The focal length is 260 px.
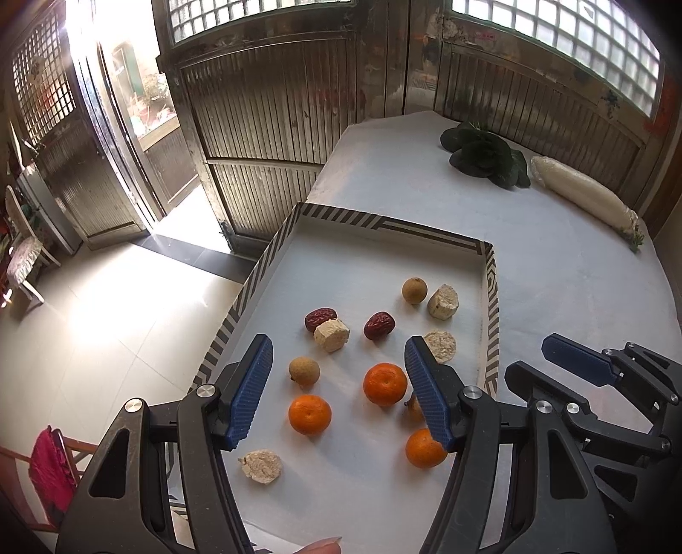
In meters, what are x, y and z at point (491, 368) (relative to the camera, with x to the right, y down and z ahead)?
(0.125, 0.074, 0.179)

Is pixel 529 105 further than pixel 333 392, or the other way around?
pixel 529 105

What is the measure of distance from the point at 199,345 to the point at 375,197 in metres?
1.07

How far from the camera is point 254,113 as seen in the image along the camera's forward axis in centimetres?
68.4

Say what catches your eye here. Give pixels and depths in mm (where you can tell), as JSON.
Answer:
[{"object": "tiled floor", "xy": [107, 320]}, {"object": "wrapped white roll", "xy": [584, 196]}, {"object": "white-covered table", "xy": [554, 277], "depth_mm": 260}, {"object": "dark leafy vegetable", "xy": [484, 154], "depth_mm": 378}]

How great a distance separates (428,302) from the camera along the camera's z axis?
0.25 metres

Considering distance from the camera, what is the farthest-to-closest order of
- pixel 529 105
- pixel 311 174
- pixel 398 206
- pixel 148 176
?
pixel 148 176, pixel 311 174, pixel 529 105, pixel 398 206

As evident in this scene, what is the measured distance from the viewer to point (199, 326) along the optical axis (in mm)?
1112

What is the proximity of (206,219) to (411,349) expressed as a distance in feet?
5.77

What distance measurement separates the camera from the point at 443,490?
0.15 m

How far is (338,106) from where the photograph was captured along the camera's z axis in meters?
0.60

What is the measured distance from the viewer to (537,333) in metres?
0.22

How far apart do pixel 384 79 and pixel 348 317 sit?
1.927 feet

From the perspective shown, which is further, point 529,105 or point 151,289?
point 151,289

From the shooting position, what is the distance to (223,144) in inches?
32.28

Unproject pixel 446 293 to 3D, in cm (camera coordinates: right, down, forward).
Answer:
(10.2, 1.4, 23.2)

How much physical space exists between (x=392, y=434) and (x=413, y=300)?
0.403 feet

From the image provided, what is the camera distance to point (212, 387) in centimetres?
7.7
